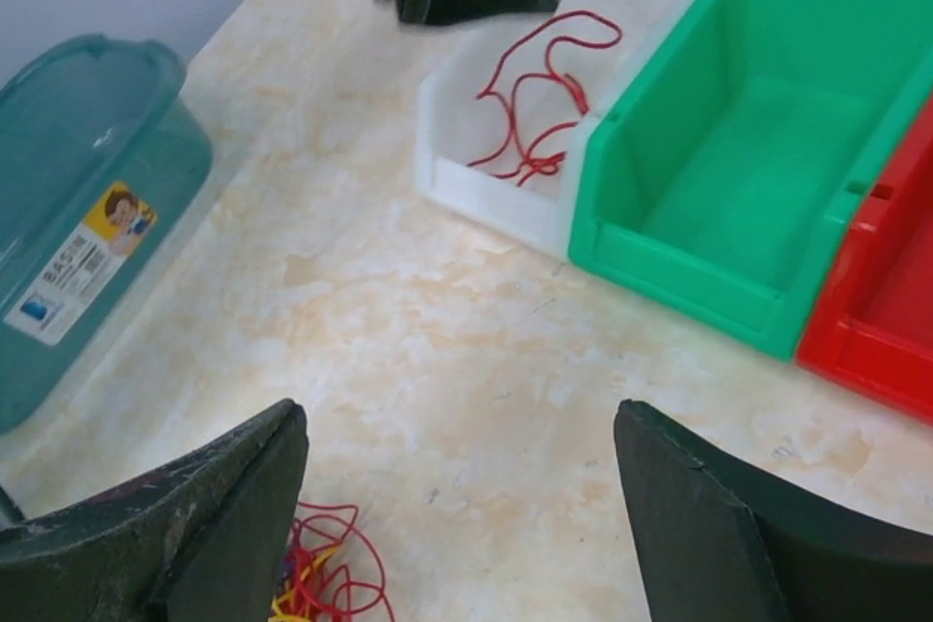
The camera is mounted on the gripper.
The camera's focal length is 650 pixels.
### hmm, the teal plastic tub near (x=746, y=136)... left of my hand or right?
Right

### What distance along the pointing axis separates the jaws from the teal plastic tub near (x=746, y=136)?
23.7 cm

